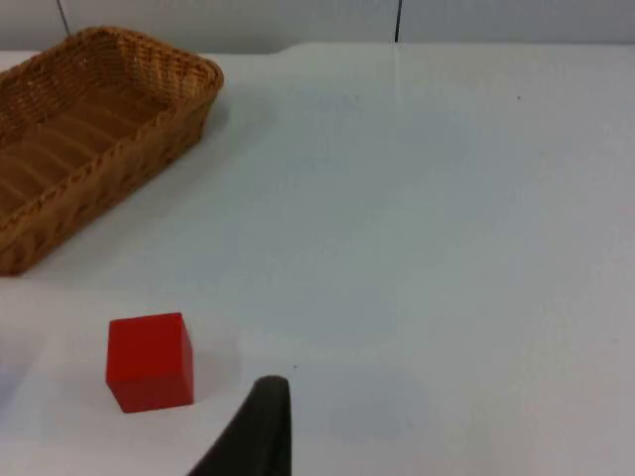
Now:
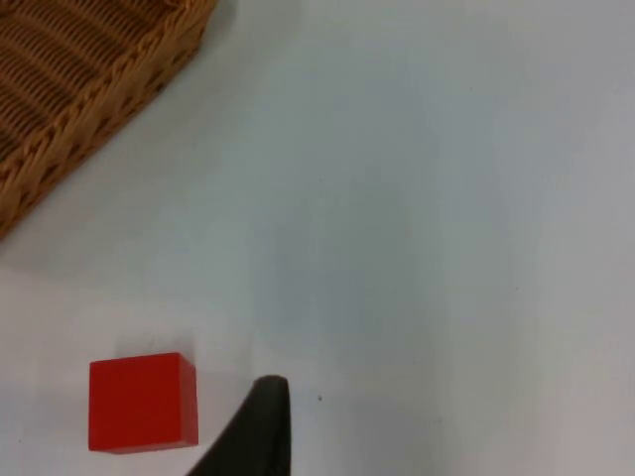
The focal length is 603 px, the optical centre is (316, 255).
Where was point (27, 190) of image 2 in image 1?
[62, 221]
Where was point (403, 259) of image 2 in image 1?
[361, 267]
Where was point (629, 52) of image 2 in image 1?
[525, 132]
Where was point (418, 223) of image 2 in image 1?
[371, 243]
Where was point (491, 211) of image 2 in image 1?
[428, 234]
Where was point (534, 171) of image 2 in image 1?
[459, 207]
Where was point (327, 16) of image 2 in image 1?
[298, 117]
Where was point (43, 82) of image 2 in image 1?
[80, 157]
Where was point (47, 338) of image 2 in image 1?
[69, 331]
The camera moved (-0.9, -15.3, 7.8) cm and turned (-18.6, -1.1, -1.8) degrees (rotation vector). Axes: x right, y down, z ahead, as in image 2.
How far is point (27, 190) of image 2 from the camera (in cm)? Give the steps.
In image 1: (62, 221)
Lens distortion: small
With the camera's turn undone = (62, 221) rotated by (18.6, 1.1, 1.8) degrees = (61, 6)
Shift in y = 6 − 190 = -184 px
Pixels from centre = 6 − 255 = -249 px
Depth = (focal length × move down − pixels from centre × move ahead) / shift = (603 × (-15.3) − (-249) × 7.8) / (-184) = (-9225.9 − (-1942.2)) / (-184) = -7283.7 / (-184) = 39.6 cm
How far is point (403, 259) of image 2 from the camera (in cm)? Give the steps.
In image 1: (361, 267)
Lens distortion: small
With the camera's turn undone = (361, 267) rotated by (18.6, 1.1, 1.8) degrees = (378, 67)
Shift in y = 67 − 259 = -192 px
Pixels from centre = 67 − 255 = -188 px
Depth = (focal length × move down − pixels from centre × move ahead) / shift = (603 × (-15.3) − (-188) × 7.8) / (-192) = (-9225.9 − (-1466.4)) / (-192) = -7759.5 / (-192) = 40.4 cm
